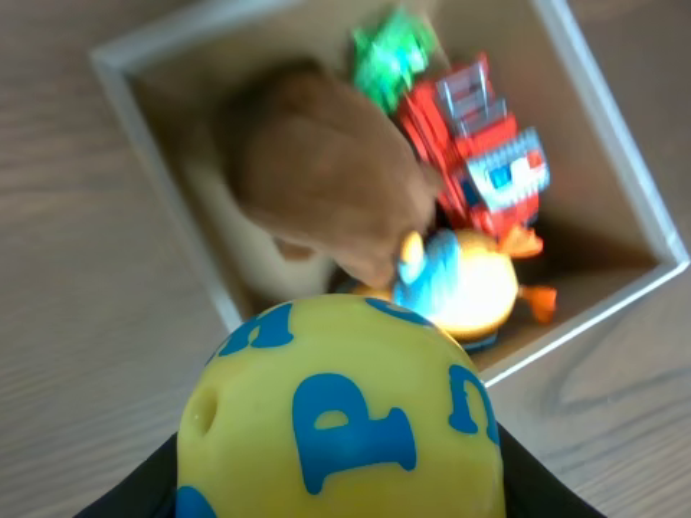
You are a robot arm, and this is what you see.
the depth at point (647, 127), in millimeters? Around 313 millimeters.
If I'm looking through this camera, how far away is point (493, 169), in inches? Point (493, 169) sits about 8.6 inches away.
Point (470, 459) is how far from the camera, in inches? About 2.5 inches.
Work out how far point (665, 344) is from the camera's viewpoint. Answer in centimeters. Maybe 31.3 centimeters.
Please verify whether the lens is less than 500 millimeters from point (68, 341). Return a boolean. True
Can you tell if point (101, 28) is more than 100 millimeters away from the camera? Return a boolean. True
